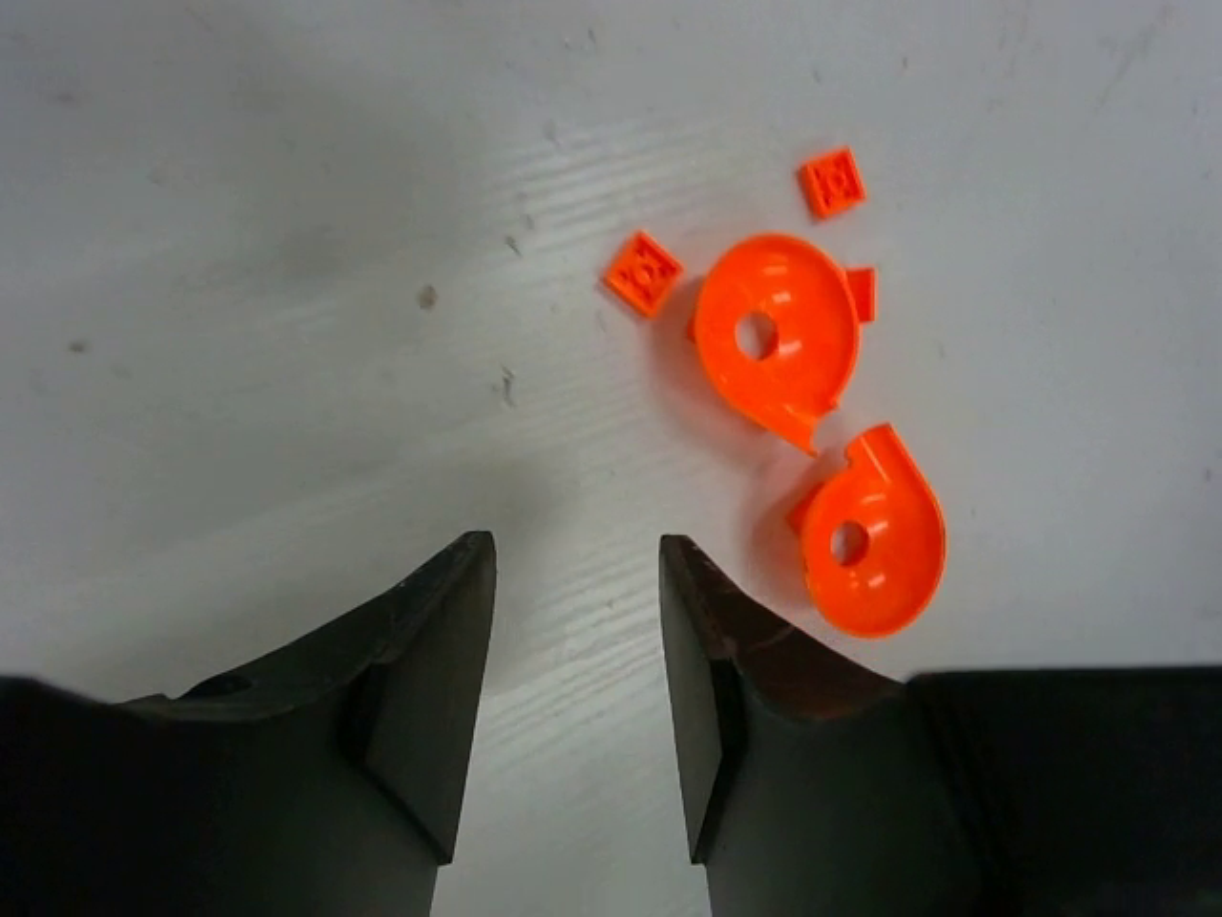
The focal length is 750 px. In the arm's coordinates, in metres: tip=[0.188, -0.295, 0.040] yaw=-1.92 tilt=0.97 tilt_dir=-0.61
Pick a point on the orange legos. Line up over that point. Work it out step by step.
Orange legos: pixel (774, 335)
Going straight down, the gripper lands at: (539, 540)
Offset right in the picture ≈ 0.062 m
Offset up in the picture ≈ 0.054 m
Picture right, in the arm's axes = (cos(yaw), sin(yaw)) = (cos(-1.92), sin(-1.92)) = (-0.342, -0.940)
Picture up, in the arm's axes = (-sin(yaw), cos(yaw)) = (0.940, -0.342)
Move = offset right × picture right + offset up × picture up = 0.062 × (-0.342, -0.940) + 0.054 × (0.940, -0.342) = (0.030, -0.077) m
New position = tip + move = (0.188, -0.295) + (0.030, -0.077) = (0.218, -0.372) m
Length of the move = √(0.030² + (-0.077)²) = 0.083 m
Lined up already (within 0.02 m)? 0.083 ≥ 0.02, so no
